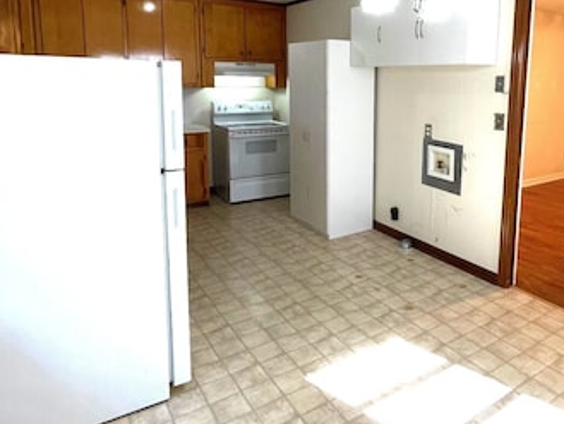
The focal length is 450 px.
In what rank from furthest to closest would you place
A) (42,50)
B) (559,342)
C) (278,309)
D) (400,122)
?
(42,50), (400,122), (278,309), (559,342)

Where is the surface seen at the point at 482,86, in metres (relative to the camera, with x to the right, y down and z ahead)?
(1.44, -0.89, 2.95)

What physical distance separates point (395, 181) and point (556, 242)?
62.4 inches

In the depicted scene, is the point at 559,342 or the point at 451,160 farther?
the point at 451,160

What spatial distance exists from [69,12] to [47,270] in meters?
3.70

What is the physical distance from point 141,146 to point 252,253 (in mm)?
2093

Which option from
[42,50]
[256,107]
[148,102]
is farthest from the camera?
[256,107]

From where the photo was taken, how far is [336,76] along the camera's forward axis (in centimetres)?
388

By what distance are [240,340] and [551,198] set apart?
4.31m

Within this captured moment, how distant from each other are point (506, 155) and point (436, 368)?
147 cm

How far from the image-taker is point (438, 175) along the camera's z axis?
11.6ft

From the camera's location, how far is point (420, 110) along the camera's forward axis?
3580mm

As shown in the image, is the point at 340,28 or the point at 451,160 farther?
the point at 340,28

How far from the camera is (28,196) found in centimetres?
201

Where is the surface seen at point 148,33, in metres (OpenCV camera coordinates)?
(-1.40, -1.97, 5.10)

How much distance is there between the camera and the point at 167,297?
92.8 inches

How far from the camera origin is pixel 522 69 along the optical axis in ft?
8.68

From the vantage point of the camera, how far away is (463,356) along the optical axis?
248 cm

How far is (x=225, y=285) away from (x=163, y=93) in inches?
69.8

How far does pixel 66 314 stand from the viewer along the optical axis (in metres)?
2.19

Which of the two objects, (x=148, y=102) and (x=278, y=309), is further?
(x=278, y=309)

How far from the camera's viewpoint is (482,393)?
220 centimetres

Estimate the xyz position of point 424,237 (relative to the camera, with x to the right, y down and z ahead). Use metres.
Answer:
(1.24, 0.21, 3.83)
